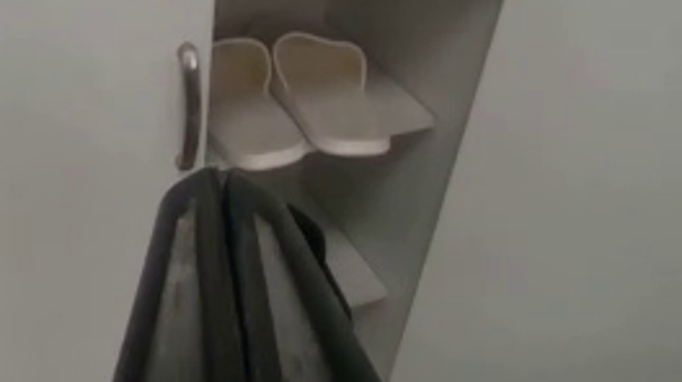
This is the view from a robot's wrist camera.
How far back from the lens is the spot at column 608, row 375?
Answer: Approximately 79.7 centimetres.
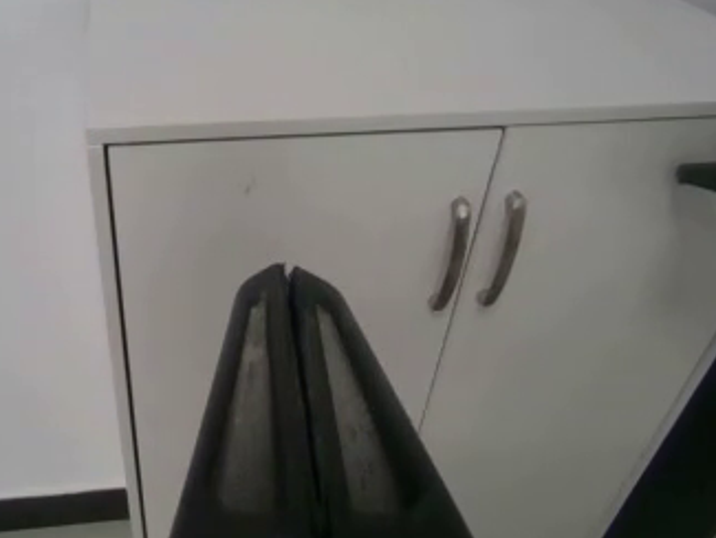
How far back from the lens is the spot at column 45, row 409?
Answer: Approximately 84.9 centimetres.
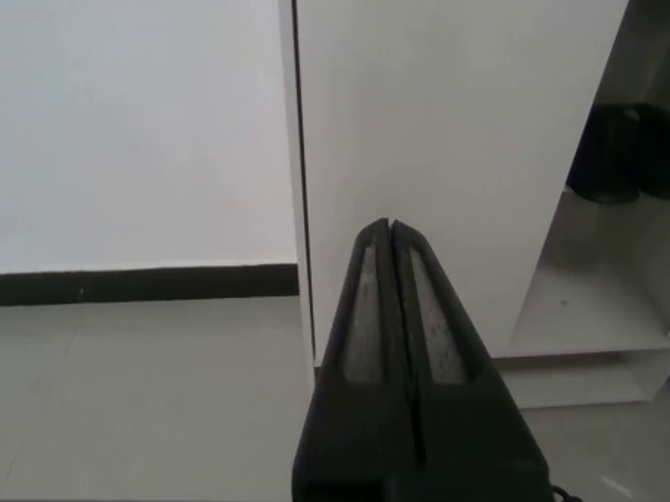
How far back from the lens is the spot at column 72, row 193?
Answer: Approximately 71.9 centimetres.
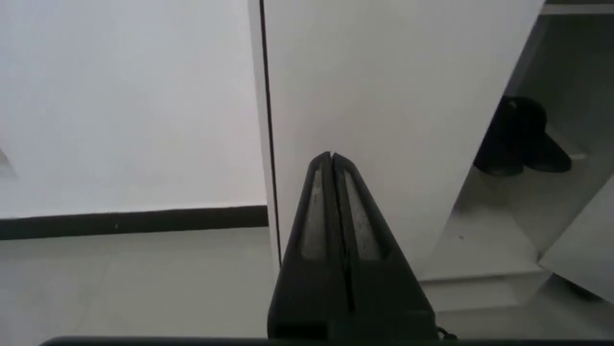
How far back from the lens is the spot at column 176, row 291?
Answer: Approximately 66.6 centimetres.
